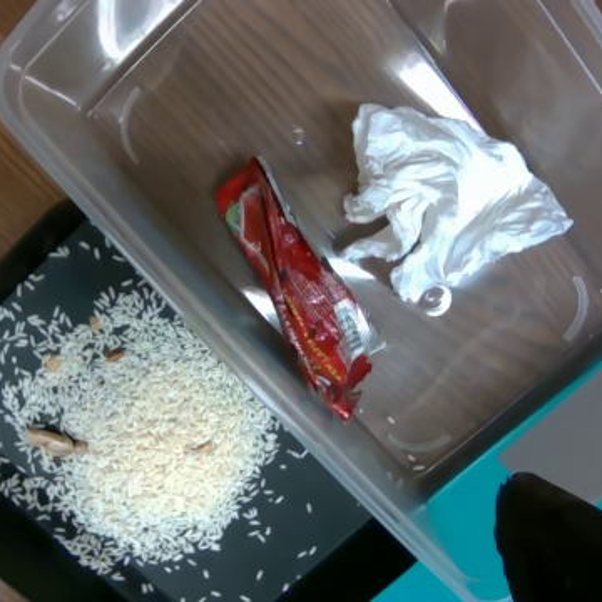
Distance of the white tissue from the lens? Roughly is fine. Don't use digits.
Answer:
Twenty-six centimetres.
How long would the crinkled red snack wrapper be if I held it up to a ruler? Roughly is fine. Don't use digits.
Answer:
Thirteen centimetres.
